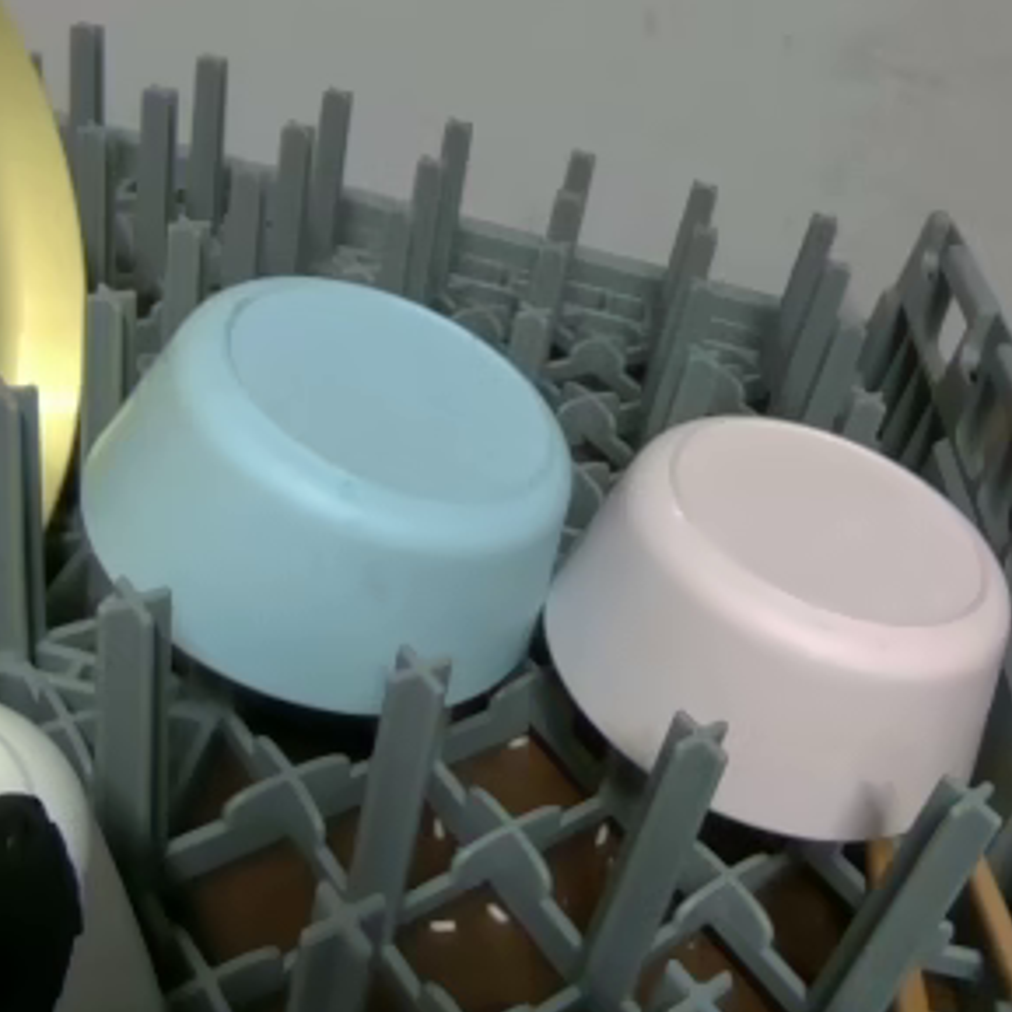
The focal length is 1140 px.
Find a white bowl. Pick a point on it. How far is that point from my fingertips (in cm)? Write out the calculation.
Where the fingertips would meet: pixel (582, 859), depth ≈ 9.5 cm
White bowl: pixel (775, 600), depth ≈ 24.3 cm
Ahead = object depth − fingertip depth = 24.3 − 9.5 = 14.8 cm
Right of the fingertips ≈ 4.0 cm
Down from the fingertips ≈ -0.3 cm
Total distance = √(ahead² + right² + down²) = √(14.8² + 4.0² + (-0.3)²) = 15.3 cm
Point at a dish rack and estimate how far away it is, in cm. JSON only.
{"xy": [649, 348], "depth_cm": 51.4}
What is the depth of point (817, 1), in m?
0.538
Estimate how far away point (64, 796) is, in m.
0.156
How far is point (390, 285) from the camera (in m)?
0.482
